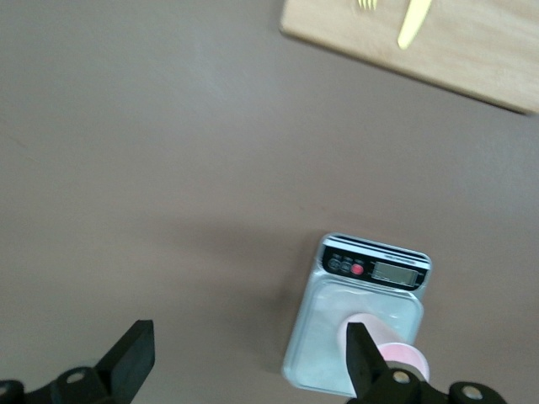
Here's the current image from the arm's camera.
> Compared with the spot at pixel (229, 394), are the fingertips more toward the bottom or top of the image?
The fingertips are nearer the top of the image than the spot at pixel (229, 394).
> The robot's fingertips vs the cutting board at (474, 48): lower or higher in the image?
In the image, the robot's fingertips appear lower than the cutting board at (474, 48).
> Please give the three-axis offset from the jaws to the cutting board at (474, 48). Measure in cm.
24.1 cm right, 22.3 cm up and 22.6 cm forward, gripper frame.
